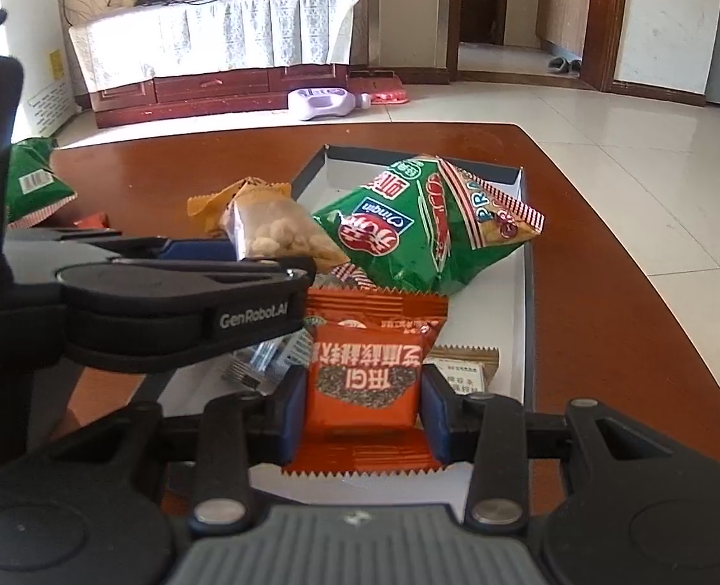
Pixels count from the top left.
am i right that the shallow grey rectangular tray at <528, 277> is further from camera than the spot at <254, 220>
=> Yes
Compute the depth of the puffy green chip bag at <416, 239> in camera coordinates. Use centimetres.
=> It's 25.4 cm away.
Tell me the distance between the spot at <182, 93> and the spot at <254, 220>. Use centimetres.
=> Straight line: 192.0 cm.
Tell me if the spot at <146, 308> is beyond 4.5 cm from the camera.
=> Yes
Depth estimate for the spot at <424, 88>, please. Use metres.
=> Approximately 2.163 m.
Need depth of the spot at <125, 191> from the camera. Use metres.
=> Close to 0.431 m.
